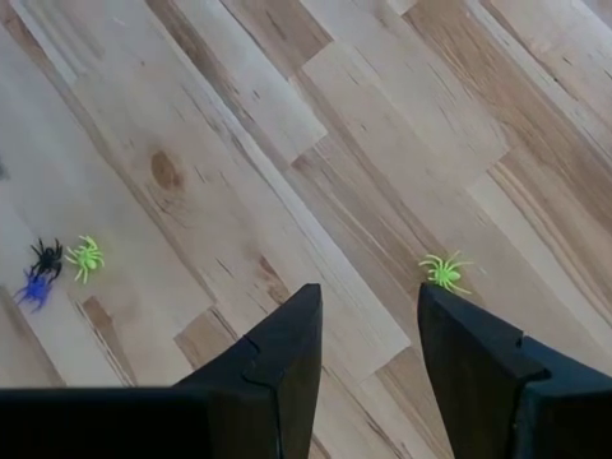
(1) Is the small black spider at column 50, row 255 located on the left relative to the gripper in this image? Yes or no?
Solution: Yes
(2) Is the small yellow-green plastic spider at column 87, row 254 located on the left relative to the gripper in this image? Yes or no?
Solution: Yes
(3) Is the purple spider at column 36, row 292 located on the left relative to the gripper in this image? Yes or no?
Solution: Yes
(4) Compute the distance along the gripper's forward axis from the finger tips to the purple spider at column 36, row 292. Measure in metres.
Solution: 0.179
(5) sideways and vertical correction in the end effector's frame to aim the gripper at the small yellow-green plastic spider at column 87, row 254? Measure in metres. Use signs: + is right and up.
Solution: [-0.195, -0.069]
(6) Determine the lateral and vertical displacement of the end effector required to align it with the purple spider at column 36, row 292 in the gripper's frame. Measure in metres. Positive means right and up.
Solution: [-0.238, -0.098]
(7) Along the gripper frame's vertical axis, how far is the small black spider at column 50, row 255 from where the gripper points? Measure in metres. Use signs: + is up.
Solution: -0.072
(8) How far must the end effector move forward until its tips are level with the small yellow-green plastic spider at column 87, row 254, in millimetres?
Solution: 184
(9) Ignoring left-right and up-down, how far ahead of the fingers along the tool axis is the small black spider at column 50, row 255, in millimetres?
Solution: 189
